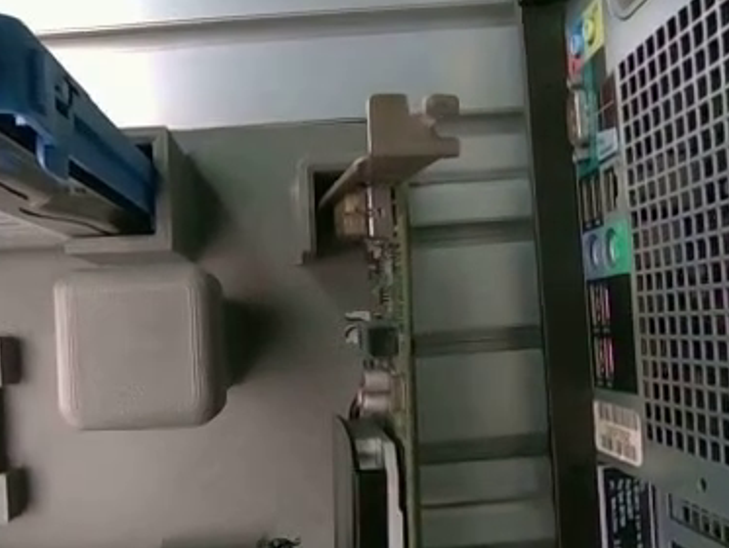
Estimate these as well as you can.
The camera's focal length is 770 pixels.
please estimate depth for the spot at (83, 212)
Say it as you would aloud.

two hundred millimetres

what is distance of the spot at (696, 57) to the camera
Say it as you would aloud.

one hundred ninety millimetres

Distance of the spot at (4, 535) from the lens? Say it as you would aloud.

two hundred sixty-two millimetres

